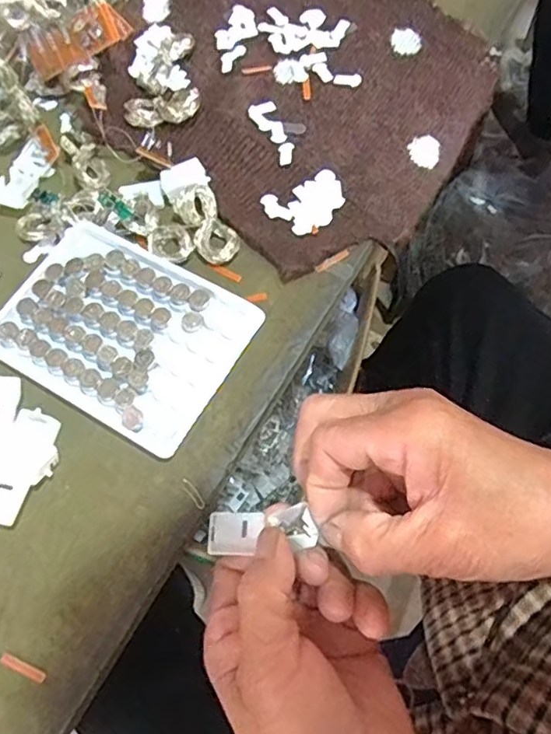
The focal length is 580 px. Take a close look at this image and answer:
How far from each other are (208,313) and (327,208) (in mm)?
94

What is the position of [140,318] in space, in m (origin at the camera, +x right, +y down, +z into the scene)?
(-0.073, -0.026, 0.315)

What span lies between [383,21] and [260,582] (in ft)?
1.21

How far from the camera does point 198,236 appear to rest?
1.093ft

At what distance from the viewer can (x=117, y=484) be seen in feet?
0.94

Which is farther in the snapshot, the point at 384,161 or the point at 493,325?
the point at 493,325

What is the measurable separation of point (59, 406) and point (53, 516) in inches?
2.14

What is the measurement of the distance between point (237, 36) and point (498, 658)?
1.382 ft

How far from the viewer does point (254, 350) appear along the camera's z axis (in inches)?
12.13

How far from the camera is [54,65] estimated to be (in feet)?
1.23

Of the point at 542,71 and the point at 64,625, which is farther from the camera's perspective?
the point at 542,71

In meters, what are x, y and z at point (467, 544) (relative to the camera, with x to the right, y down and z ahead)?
(0.072, 0.067, 0.218)

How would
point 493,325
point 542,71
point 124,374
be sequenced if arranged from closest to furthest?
point 124,374 → point 493,325 → point 542,71

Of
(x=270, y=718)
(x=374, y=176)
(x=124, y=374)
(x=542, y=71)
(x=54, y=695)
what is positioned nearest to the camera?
(x=270, y=718)

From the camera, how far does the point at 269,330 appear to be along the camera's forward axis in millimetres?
312

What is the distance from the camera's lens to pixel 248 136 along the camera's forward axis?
1.185 ft

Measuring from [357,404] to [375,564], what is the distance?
0.225 ft

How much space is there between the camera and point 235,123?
365 millimetres

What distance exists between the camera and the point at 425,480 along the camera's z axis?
22.5 centimetres

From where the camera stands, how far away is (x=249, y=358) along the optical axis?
307 mm

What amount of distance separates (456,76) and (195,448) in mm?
290

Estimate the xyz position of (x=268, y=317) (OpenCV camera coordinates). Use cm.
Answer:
(-0.4, -2.7, 31.5)
